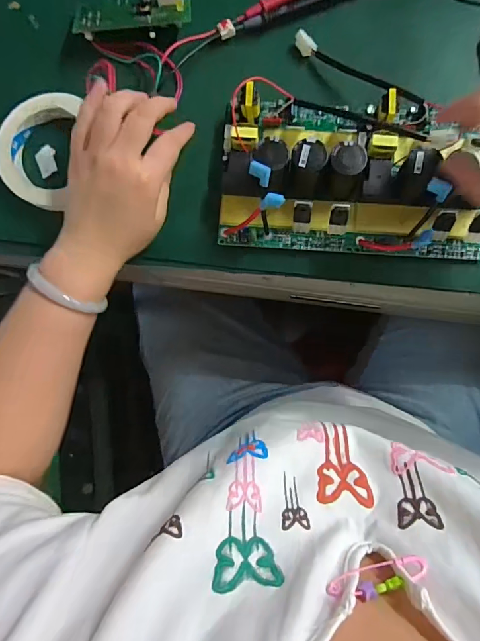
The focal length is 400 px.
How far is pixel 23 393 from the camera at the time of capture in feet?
1.076

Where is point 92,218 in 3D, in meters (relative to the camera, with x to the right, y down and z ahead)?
(-0.111, -0.079, 0.316)

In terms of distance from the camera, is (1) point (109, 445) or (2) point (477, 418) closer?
(2) point (477, 418)

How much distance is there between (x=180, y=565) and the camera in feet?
0.747

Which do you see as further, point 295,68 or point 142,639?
point 295,68

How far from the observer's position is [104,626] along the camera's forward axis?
0.669 feet

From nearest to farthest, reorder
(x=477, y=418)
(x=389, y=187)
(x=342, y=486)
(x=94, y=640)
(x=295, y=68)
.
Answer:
(x=94, y=640) < (x=342, y=486) < (x=389, y=187) < (x=295, y=68) < (x=477, y=418)

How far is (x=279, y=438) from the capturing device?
306 millimetres

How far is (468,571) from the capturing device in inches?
8.71

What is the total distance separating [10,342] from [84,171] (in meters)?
0.142

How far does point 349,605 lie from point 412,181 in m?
0.295

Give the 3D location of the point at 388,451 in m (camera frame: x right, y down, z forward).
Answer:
(0.113, 0.098, 0.293)

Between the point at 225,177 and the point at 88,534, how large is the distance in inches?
11.18

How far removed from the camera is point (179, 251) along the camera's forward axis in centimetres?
37.2

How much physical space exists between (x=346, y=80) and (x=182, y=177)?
0.181 metres

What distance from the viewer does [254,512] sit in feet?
0.858

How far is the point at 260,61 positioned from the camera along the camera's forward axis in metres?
0.363

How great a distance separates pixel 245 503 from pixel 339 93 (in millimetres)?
355

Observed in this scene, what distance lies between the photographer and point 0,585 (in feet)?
0.732

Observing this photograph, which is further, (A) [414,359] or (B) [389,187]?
(A) [414,359]

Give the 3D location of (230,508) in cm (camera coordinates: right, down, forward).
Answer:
(-0.5, 11.8, 25.9)

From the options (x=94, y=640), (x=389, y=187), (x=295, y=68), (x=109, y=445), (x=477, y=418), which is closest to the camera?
(x=94, y=640)

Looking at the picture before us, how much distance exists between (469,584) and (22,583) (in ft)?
0.785
